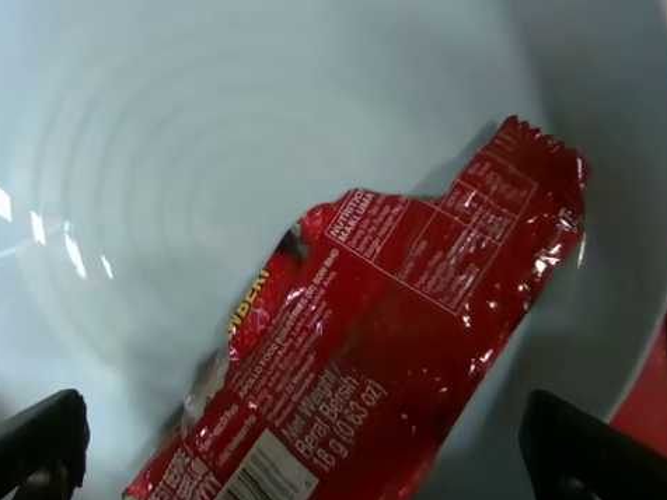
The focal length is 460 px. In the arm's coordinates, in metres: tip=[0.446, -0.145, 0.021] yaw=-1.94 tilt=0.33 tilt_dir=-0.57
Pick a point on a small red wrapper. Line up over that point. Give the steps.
Small red wrapper: pixel (404, 336)
Where the gripper would land: (302, 406)
Gap right in the picture ~ 0.022 m
Gap up in the picture ~ 0.015 m
Picture right, in the arm's axes = (cos(yaw), sin(yaw)) = (cos(-1.94), sin(-1.94)) = (-0.361, -0.933)
Picture up, in the arm's axes = (-sin(yaw), cos(yaw)) = (0.933, -0.361)
Move = gap right * picture right + gap up * picture up = 0.022 * (-0.361, -0.933) + 0.015 * (0.933, -0.361) = (0.006, -0.026) m
Target = tip + move = (0.446, -0.145) + (0.006, -0.026) = (0.452, -0.171) m
Distance to move = sqrt(0.006**2 + (-0.026)**2) = 0.027 m
Lined up before the move (within 0.02 m)? 0.027 >= 0.02, so no
